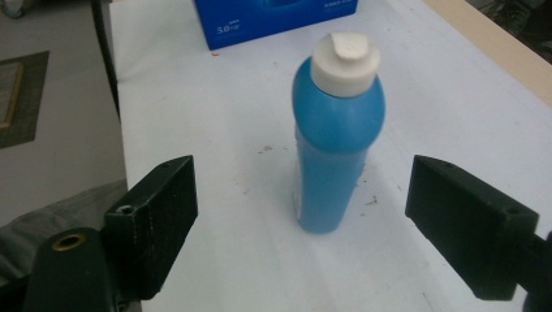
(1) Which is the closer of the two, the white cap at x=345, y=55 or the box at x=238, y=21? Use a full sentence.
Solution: In this photo, of the white cap at x=345, y=55 and the box at x=238, y=21, the one closer to the camera is the white cap.
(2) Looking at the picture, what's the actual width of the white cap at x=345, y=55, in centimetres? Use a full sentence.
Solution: The width of the white cap at x=345, y=55 is 3.1 cm.
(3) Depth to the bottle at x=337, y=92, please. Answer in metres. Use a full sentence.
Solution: The range from the camera to the bottle at x=337, y=92 is 0.139 m.
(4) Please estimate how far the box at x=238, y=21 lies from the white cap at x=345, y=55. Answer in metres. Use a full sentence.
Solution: The 3D distance between the box at x=238, y=21 and the white cap at x=345, y=55 comes to 0.319 m.
